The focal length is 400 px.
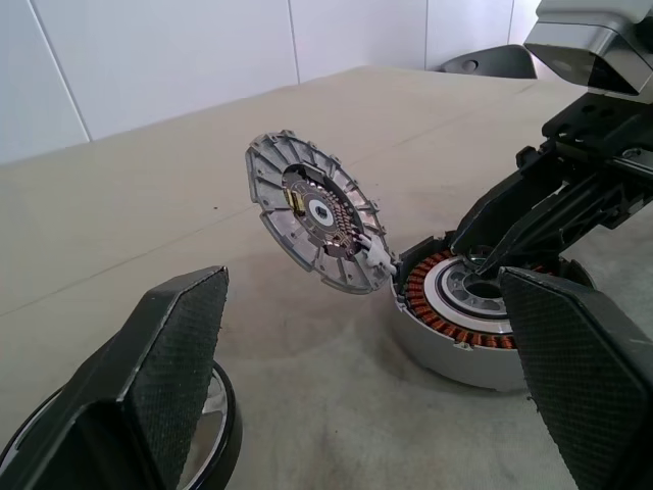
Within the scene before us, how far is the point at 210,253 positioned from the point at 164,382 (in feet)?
0.714

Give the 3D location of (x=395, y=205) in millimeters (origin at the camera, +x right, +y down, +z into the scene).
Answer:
(54, -33, 309)

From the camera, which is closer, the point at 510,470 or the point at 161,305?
the point at 161,305

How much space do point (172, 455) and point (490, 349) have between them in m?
0.121

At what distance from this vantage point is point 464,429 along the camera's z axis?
0.154 meters

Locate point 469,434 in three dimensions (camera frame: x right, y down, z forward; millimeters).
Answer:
(56, 72, 152)

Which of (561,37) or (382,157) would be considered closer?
(561,37)

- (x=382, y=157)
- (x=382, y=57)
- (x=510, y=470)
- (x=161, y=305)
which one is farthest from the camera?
(x=382, y=57)

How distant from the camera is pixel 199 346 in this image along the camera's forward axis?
0.082 meters

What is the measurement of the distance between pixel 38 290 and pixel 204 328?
9.29 inches

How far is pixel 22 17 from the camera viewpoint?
17.69 inches

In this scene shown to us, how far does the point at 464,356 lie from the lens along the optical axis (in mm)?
157

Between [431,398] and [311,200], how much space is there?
9.8 cm

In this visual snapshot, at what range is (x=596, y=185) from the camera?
17.1 centimetres

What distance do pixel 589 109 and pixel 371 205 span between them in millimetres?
112

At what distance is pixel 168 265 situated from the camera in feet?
0.879

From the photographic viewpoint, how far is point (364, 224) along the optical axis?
7.31 inches

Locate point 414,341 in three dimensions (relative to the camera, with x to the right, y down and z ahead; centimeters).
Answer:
(4.0, 4.1, 17.7)

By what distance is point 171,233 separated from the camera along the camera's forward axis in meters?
0.304

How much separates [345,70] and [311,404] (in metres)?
0.765

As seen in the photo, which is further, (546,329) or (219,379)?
(219,379)

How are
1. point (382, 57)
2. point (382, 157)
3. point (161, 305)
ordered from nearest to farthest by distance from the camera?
point (161, 305) < point (382, 157) < point (382, 57)

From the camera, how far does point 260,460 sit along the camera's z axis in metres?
0.149
